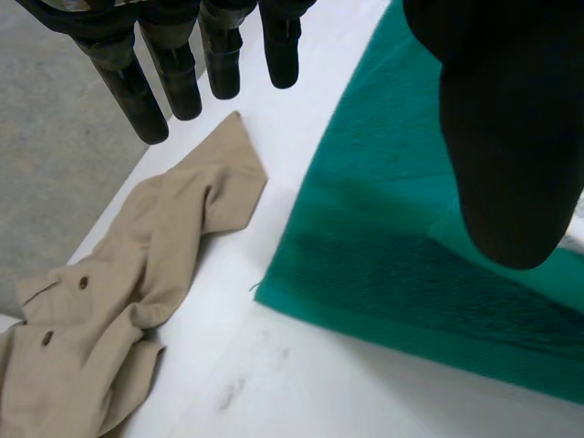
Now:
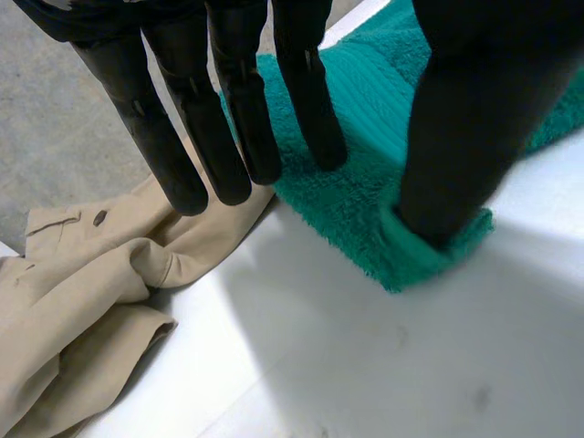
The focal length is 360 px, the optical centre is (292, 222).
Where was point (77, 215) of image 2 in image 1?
[57, 279]
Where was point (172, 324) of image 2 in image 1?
[164, 348]
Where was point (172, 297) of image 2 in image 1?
[158, 330]
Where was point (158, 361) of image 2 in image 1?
[163, 369]
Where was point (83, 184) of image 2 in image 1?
[41, 241]
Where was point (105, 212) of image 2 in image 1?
[86, 278]
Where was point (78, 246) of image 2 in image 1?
[91, 318]
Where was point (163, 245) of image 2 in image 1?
[140, 299]
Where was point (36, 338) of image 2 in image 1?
[98, 378]
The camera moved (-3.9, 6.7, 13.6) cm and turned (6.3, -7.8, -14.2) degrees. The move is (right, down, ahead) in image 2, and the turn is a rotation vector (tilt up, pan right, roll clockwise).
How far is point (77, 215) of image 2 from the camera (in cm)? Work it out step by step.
Match in image 1: (57, 279)
Lens distortion: small
Without the rotation = (57, 279) rotated by (-6.3, 7.8, 14.2) degrees = (108, 264)
Disparity in y = 264 − 215 = 49 px
Pixels from centre = 264 − 222 = 42 px
Depth = (focal length × move down − pixels from centre × move ahead) / disparity = (360 × 6.7 − 42 × 13.6) / 49 = (2412 − 571.2) / 49 = 1840.8 / 49 = 37.6 cm
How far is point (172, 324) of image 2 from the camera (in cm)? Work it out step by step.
Match in image 1: (164, 348)
Lens distortion: small
Without the rotation = (164, 348) rotated by (-6.3, 7.8, 14.2) degrees = (181, 357)
Disparity in y = 357 − 324 = 33 px
Pixels from centre = 357 − 222 = 135 px
Depth = (focal length × move down − pixels from centre × move ahead) / disparity = (360 × 6.7 − 135 × 13.6) / 33 = (2412 − 1836) / 33 = 576 / 33 = 17.5 cm
